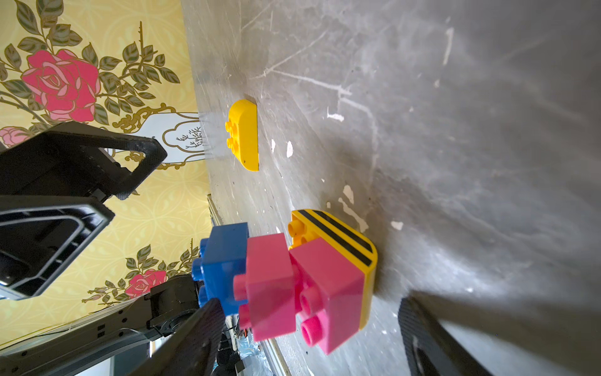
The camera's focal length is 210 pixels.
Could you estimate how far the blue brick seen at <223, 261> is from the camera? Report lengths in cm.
9.7 cm
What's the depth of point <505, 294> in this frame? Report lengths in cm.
6.5 cm
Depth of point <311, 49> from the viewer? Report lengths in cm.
11.8 cm
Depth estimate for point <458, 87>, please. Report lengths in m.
0.065 m
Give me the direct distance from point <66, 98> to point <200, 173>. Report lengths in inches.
11.7 in
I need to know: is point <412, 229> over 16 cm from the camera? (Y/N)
N
